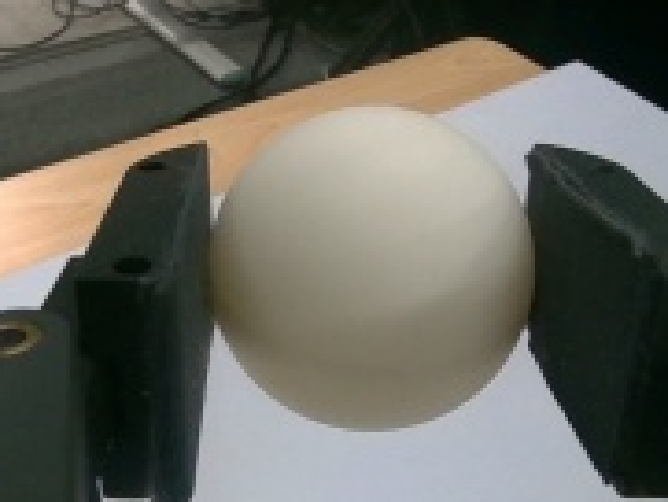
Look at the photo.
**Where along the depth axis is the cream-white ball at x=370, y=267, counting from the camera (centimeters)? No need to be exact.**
About 10 centimeters.

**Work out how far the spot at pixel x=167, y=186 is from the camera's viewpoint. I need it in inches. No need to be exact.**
About 4 inches.

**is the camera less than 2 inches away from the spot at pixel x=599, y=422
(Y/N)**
N.

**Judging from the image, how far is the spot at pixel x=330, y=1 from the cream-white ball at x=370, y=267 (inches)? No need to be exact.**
About 79 inches.

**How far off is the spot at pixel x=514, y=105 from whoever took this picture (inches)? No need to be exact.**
About 24 inches.

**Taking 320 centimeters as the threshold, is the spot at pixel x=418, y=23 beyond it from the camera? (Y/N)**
N.

